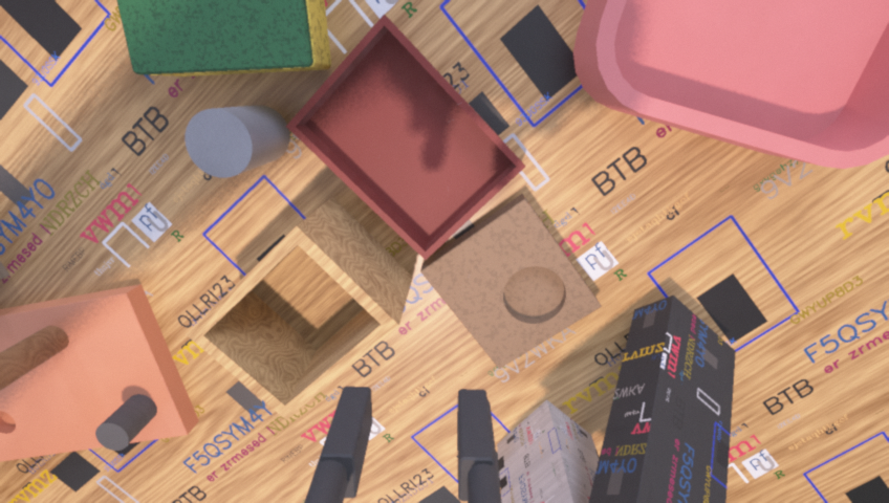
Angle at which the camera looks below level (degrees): 71
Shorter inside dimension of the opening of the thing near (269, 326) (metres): 0.056
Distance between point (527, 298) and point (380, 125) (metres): 0.132
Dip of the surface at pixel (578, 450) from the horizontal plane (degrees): 90
